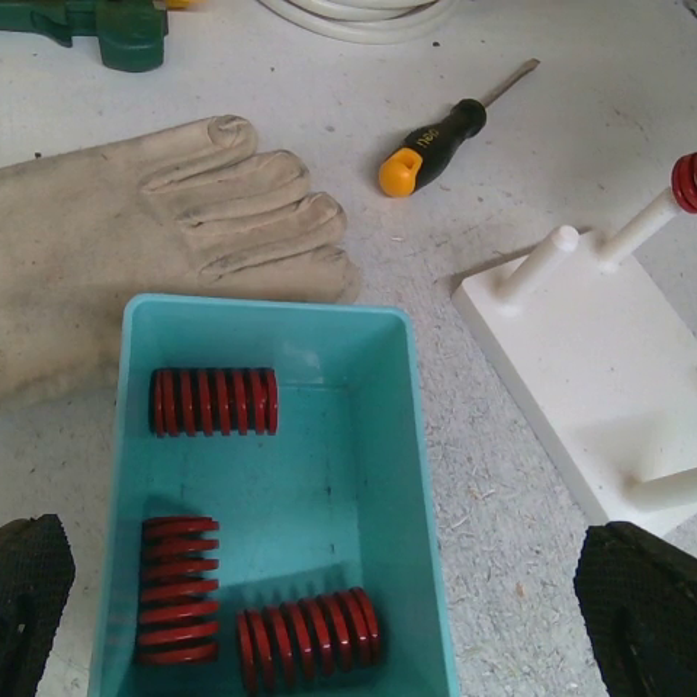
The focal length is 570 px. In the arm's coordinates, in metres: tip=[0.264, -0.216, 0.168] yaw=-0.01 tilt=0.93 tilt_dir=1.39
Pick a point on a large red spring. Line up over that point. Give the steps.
Large red spring: at (192, 402)
Going straight down, the gripper lands at: (251, 604)
Offset right in the image ≈ -0.032 m
Offset up in the image ≈ 0.078 m
Image right, in the arm's axes = (cos(yaw), sin(yaw)) = (cos(-0.01), sin(-0.01)) = (1.000, -0.010)
Image up, in the arm's axes = (-sin(yaw), cos(yaw)) = (0.010, 1.000)
Move = offset right × image right + offset up × image up = -0.032 × (1.000, -0.010) + 0.078 × (0.010, 1.000) = (-0.031, 0.078) m
New position = tip + move = (0.264, -0.216) + (-0.031, 0.078) = (0.233, -0.138) m
Distance to move = √((-0.031)² + 0.078²) = 0.084 m
Already lined up (within 0.02 m)? 0.084 ≥ 0.02, so no
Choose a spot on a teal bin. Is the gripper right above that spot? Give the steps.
Teal bin: at (321, 507)
Going straight down, the gripper lands at: (251, 604)
Offset right in the image ≈ 0.029 m
Offset up in the image ≈ 0.041 m
Image right, in the arm's axes = (cos(yaw), sin(yaw)) = (cos(-0.01), sin(-0.01)) = (1.000, -0.010)
Image up, in the arm's axes = (-sin(yaw), cos(yaw)) = (0.010, 1.000)
Move = offset right × image right + offset up × image up = 0.029 × (1.000, -0.010) + 0.041 × (0.010, 1.000) = (0.029, 0.041) m
New position = tip + move = (0.264, -0.216) + (0.029, 0.041) = (0.293, -0.175) m
Distance to move = √(0.029² + 0.041²) = 0.050 m
Lined up (within 0.02 m)? 0.050 ≥ 0.02, so no
